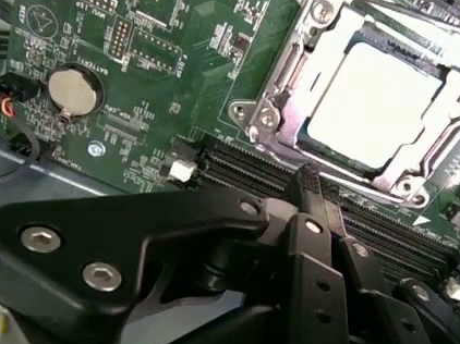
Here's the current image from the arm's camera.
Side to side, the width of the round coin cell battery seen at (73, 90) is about 2.3 centimetres.
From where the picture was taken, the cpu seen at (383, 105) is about 17.4 centimetres away.
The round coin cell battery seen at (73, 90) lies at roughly 17.9 centimetres from the camera.
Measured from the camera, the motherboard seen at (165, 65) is 17.8 centimetres away.
